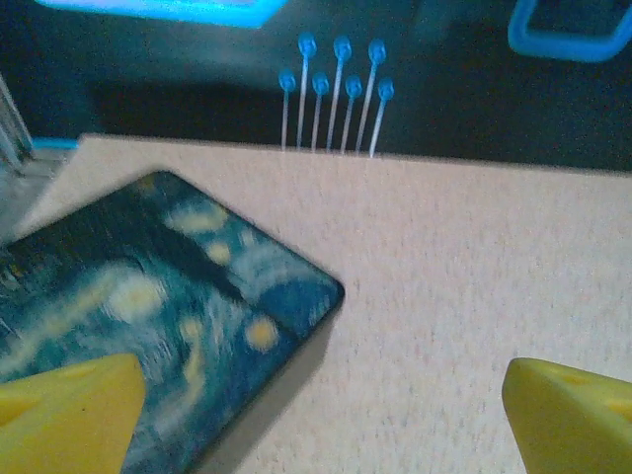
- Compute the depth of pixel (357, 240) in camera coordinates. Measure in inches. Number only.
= 15.0
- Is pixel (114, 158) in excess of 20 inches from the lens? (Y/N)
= N
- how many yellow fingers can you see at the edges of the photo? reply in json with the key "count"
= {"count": 2}
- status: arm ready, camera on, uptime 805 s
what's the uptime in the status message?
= the uptime is 805 s.
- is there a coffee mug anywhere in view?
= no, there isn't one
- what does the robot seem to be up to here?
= it looks like the gripper is approaching a flat thing with a swirly painted top, maybe to pick it up.
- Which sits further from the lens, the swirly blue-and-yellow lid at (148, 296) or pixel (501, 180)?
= pixel (501, 180)
